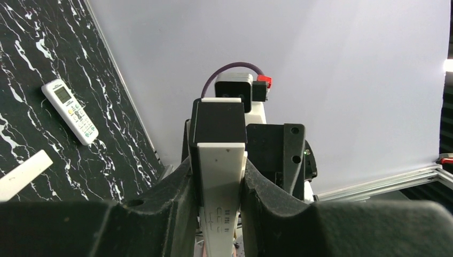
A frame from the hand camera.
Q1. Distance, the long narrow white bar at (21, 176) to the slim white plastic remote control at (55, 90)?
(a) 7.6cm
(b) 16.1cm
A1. (b)

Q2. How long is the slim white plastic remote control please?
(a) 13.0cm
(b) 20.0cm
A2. (a)

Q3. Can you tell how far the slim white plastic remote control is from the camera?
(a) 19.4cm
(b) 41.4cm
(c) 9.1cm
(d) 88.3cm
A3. (b)

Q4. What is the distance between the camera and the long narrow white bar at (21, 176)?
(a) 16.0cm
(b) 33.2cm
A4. (b)

